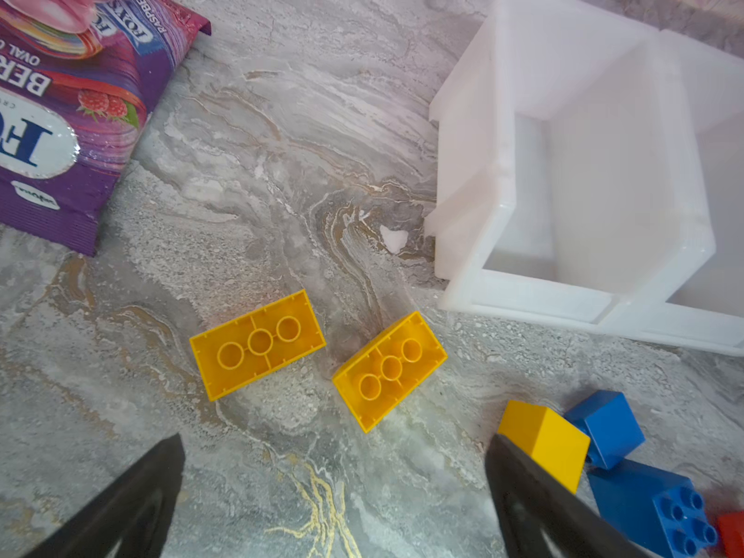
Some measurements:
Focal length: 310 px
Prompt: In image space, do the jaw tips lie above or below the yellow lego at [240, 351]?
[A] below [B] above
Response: [A] below

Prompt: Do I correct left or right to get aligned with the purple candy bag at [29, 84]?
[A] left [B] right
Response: [A] left

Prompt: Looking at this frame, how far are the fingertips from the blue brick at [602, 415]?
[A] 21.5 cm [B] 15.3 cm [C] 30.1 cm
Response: [A] 21.5 cm

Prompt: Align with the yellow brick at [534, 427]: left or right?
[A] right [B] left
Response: [A] right

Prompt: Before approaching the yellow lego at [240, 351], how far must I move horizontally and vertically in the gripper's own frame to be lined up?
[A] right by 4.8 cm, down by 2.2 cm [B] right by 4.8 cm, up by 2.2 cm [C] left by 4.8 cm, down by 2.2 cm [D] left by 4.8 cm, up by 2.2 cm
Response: [C] left by 4.8 cm, down by 2.2 cm

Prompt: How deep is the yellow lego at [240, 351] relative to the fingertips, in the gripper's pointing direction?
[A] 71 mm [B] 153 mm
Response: [A] 71 mm

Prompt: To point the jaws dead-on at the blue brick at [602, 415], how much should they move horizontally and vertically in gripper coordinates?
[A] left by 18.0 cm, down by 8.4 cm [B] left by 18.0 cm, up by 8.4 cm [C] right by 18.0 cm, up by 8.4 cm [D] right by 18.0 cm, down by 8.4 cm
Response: [D] right by 18.0 cm, down by 8.4 cm

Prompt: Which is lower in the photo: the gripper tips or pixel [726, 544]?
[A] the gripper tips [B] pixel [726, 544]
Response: [B] pixel [726, 544]

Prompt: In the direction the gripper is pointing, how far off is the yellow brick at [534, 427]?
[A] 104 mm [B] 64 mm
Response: [B] 64 mm

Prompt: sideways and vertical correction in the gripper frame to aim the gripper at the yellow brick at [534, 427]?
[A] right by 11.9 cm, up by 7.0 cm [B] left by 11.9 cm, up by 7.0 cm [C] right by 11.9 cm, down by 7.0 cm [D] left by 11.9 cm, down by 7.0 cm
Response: [C] right by 11.9 cm, down by 7.0 cm

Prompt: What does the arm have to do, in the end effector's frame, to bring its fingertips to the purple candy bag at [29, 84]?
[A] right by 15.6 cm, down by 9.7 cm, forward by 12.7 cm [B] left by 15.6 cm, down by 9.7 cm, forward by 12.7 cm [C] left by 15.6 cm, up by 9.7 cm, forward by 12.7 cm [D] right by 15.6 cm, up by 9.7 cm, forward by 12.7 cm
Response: [C] left by 15.6 cm, up by 9.7 cm, forward by 12.7 cm

